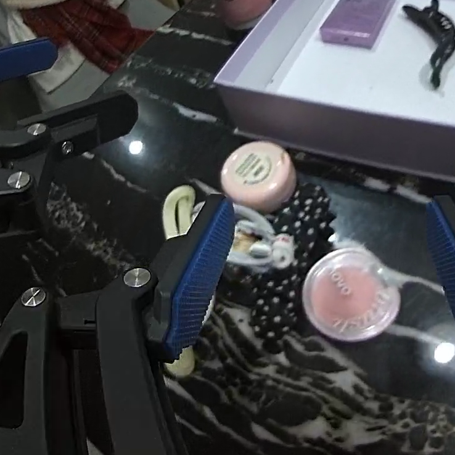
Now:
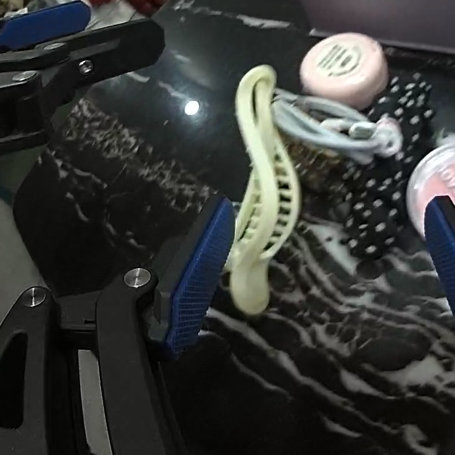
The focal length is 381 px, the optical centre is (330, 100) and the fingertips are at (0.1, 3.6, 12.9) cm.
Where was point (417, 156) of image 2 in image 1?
[311, 260]
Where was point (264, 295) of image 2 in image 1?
[190, 361]
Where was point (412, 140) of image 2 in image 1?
[307, 247]
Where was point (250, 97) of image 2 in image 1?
[173, 212]
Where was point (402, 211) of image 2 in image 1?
[298, 304]
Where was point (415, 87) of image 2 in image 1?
[313, 202]
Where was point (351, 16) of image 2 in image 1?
[267, 125]
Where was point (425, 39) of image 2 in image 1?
[331, 149]
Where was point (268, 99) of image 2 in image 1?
[188, 213]
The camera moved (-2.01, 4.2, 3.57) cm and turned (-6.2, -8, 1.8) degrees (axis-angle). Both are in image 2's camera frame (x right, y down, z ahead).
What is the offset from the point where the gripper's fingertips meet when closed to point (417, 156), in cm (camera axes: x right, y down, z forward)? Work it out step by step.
Match in image 1: (311, 260)
Lens distortion: too large to triangulate
Depth by eye ≈ 18.1 cm
Right of the camera ≈ 4.3 cm
Down from the camera ≈ 2.7 cm
Offset = (right, down, depth) − fingertips = (4.3, 2.7, 18.1) − (0.1, 3.6, 12.9) = (4.2, -0.9, 5.2) cm
Between the fingers? no
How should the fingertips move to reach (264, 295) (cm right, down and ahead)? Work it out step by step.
Match in image 1: (190, 361)
Lens distortion: too large to triangulate
Depth by eye ≈ 15.9 cm
Right of the camera ≈ -3.1 cm
Down from the camera ≈ 9.1 cm
Offset = (right, down, depth) − fingertips = (-3.1, 9.1, 15.9) − (0.1, 3.6, 12.9) = (-3.2, 5.5, 3.0) cm
Between the fingers? no
